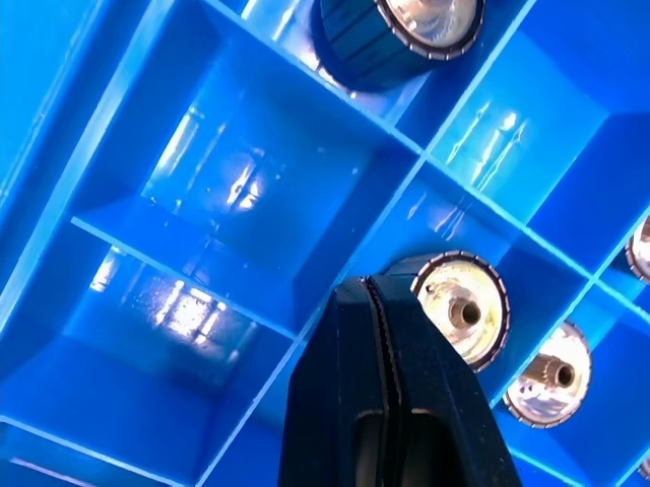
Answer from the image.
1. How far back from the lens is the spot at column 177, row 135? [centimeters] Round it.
About 12 cm.
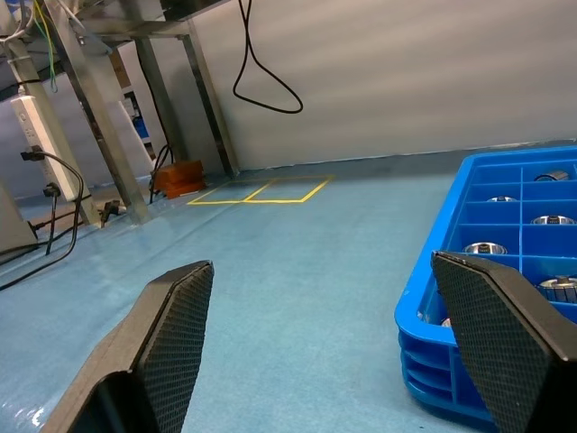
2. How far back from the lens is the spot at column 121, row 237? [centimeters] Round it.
About 67 cm.
